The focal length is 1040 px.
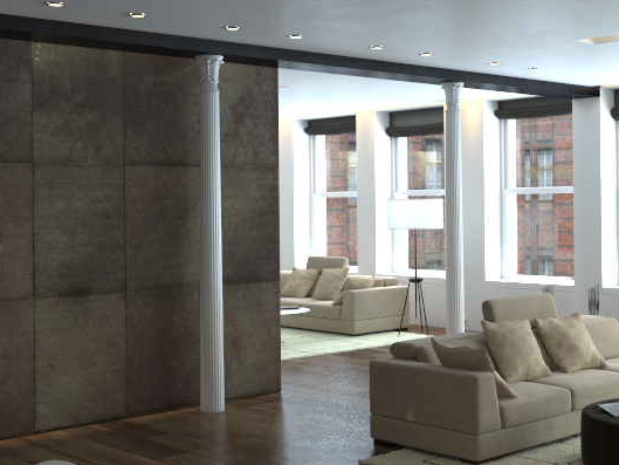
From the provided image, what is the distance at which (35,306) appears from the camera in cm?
792

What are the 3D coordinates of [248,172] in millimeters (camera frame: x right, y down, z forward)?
(-525, -522, 9126)

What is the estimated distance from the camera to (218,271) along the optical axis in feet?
28.1

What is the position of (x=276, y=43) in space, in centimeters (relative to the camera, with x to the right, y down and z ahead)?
(-27, -155, 855)

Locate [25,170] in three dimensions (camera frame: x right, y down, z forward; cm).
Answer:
(-208, -46, 785)

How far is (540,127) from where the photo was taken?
42.4 feet

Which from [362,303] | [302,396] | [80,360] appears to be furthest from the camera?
[362,303]

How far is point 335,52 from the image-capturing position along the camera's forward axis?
354 inches

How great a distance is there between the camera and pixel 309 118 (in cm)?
1606

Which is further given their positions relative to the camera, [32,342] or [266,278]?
[266,278]

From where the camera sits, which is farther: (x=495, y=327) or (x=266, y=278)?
(x=266, y=278)

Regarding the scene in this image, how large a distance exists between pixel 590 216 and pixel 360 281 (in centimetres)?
303

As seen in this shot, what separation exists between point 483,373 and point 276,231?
10.6 ft

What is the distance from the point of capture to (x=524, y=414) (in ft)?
22.2

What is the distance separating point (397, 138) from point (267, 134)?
5.91 meters

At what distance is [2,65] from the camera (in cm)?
772

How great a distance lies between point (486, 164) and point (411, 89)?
72.0 inches

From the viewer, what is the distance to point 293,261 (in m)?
16.2

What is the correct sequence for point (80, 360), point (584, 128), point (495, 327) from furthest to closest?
point (584, 128) → point (80, 360) → point (495, 327)

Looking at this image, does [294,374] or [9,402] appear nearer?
[9,402]

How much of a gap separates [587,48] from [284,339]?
5.75m

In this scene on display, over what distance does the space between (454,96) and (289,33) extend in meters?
2.89

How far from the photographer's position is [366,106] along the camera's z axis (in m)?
14.0
